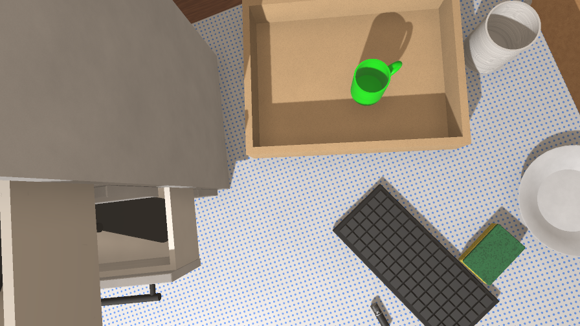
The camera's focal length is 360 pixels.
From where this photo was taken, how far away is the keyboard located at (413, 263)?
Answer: Approximately 0.670 m
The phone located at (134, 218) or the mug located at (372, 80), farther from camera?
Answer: The mug
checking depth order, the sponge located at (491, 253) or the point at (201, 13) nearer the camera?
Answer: The sponge located at (491, 253)
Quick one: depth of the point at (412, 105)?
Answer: Approximately 0.709 m
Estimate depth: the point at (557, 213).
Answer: Approximately 0.664 m
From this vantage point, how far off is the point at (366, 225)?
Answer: Approximately 0.685 m
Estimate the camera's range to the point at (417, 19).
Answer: Approximately 0.723 m
